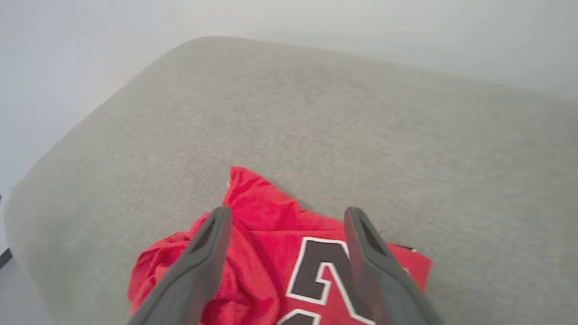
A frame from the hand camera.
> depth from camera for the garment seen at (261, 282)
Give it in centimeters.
18.0
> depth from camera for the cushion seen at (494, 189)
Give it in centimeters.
23.6
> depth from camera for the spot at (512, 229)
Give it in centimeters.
21.1
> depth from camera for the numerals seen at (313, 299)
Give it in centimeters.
17.4
